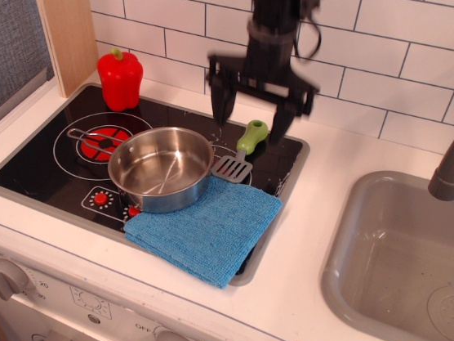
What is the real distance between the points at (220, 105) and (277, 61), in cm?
7.4
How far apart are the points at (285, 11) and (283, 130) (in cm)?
10.9
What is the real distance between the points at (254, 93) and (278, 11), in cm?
8.7
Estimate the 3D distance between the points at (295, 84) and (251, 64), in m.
0.041
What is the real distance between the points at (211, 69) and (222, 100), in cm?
2.9
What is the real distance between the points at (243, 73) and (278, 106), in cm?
4.2
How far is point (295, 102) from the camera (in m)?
0.430
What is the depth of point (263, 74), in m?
0.421
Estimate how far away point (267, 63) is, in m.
0.412
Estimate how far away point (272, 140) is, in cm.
46.1
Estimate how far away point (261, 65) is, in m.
0.416
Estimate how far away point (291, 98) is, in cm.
43.0
